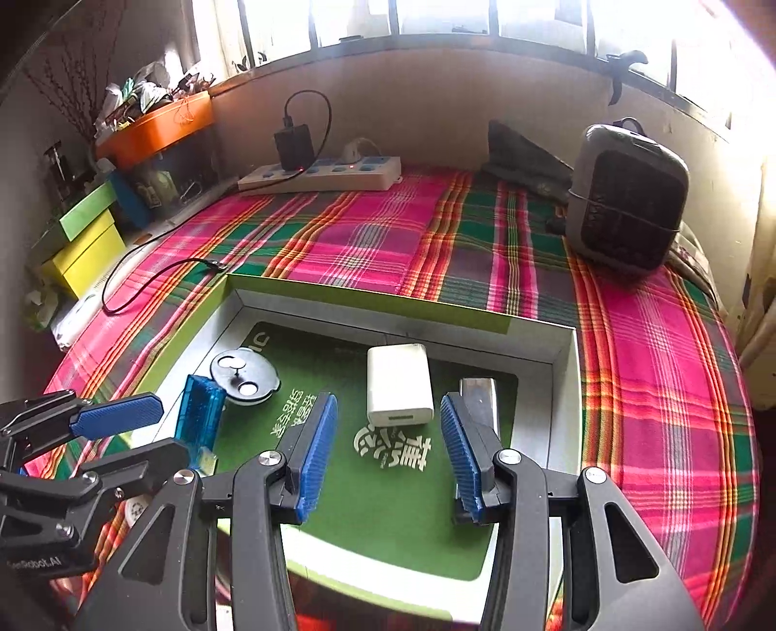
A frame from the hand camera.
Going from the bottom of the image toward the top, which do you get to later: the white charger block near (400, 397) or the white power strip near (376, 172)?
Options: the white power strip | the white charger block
the white power strip
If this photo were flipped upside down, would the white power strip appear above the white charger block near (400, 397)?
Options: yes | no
no
